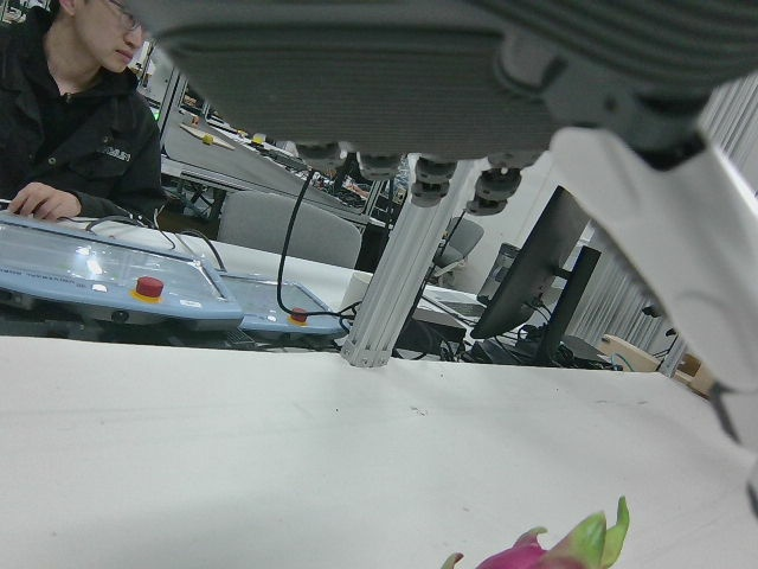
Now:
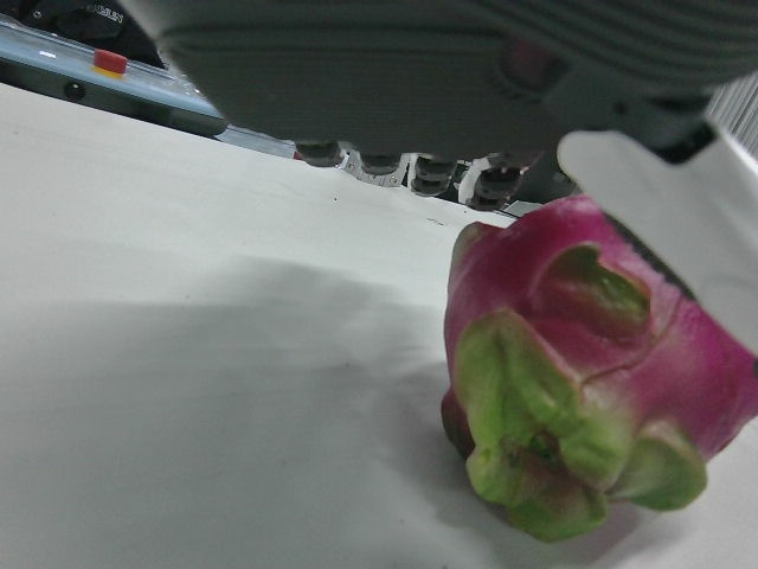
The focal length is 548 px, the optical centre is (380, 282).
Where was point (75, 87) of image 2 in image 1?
[120, 314]
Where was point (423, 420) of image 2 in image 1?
out of view
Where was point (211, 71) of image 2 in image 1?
on the gripper
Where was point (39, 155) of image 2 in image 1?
[125, 452]
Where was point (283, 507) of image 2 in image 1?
out of view
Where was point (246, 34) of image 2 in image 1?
on the gripper
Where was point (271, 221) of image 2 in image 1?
[294, 474]
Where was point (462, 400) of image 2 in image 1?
out of view
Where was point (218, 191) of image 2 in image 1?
[251, 443]
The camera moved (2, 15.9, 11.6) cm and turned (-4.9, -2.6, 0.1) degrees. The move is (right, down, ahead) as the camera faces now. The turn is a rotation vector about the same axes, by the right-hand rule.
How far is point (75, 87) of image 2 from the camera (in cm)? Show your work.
Same point in image 1: (120, 314)
Lens distortion: small
Without the rotation = (120, 314) rotated by (4.9, 2.6, -0.1) degrees = (150, 267)
Parallax in y = 267 - 87 = 180 px
Pixels from centre = 267 - 282 = -15 px
Depth = (focal length · move down - pixels from centre · move ahead) / parallax = (548 · 15.9 - (-15) · 11.6) / 180 = (8713.2 - (-174)) / 180 = 8887.2 / 180 = 49.4 cm
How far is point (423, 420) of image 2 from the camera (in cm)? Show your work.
Same point in image 1: out of view, so can't triangulate
Depth ≈ 20.3 cm
